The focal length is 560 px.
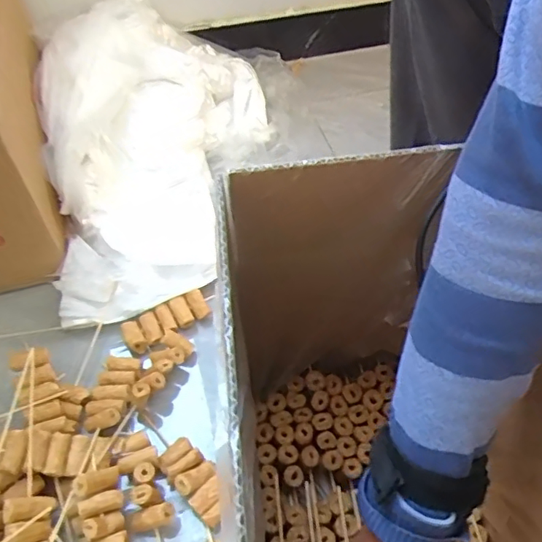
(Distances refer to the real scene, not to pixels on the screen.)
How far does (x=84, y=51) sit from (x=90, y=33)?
2.8cm

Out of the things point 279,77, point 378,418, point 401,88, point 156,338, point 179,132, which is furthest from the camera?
point 279,77

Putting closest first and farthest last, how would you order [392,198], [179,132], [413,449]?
[413,449] < [392,198] < [179,132]

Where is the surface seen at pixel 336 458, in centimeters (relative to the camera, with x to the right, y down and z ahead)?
(6.1, 17.3, 52.2)

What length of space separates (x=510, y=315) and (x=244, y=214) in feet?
0.614

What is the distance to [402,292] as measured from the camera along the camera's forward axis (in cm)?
47.0

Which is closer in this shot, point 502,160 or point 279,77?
point 502,160

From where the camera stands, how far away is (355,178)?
1.224ft

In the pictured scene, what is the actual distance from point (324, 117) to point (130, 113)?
12.37 inches

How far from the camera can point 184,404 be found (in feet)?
2.095

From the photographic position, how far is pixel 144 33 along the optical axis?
2.566 ft

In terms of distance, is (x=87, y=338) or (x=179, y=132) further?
(x=179, y=132)

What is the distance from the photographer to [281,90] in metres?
0.894

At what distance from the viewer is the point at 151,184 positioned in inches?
28.48

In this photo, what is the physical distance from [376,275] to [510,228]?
19.5 cm

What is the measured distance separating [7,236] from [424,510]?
1.681 ft

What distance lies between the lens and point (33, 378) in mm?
571

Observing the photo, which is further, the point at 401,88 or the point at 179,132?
the point at 179,132

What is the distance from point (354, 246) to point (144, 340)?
0.984ft

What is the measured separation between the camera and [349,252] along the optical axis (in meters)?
0.433

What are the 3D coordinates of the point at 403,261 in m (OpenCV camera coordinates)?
(0.105, -0.008, 0.444)

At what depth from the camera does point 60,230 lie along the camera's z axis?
0.660 metres

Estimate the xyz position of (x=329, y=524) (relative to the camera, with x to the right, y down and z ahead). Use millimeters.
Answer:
(49, 214, 478)
